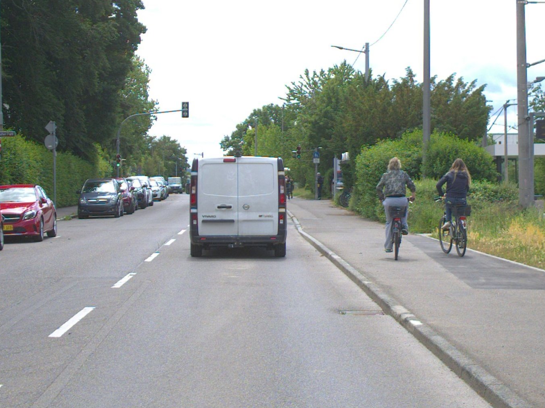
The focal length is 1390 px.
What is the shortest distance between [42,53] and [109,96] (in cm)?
1350

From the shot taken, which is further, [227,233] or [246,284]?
[227,233]

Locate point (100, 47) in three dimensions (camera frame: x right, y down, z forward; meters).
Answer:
(-8.75, -7.92, 70.29)

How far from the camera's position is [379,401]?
32.2ft

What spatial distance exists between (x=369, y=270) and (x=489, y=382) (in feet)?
40.7

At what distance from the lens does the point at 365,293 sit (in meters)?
19.1

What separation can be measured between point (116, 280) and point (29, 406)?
11607mm

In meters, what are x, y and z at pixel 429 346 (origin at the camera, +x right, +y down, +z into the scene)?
(1.47, 1.32, 13.00)

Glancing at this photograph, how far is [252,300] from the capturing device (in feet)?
58.8

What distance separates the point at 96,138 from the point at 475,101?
2809 cm

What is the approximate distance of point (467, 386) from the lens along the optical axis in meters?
10.5

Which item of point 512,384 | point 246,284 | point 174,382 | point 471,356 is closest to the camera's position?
point 512,384

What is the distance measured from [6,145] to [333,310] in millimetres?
35781

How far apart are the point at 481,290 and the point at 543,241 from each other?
30.0 ft

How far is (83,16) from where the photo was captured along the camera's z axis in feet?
232

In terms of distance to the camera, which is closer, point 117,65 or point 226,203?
point 226,203

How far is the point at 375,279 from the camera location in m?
20.2

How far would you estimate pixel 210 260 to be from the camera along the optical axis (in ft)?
85.2

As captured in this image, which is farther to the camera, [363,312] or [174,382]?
[363,312]

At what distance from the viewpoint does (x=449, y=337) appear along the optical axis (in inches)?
514

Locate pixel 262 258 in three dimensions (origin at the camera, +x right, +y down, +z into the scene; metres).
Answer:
(-0.20, 1.05, 27.08)

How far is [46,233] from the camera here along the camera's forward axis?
3410 cm

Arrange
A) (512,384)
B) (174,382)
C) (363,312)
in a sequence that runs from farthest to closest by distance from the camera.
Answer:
(363,312), (174,382), (512,384)
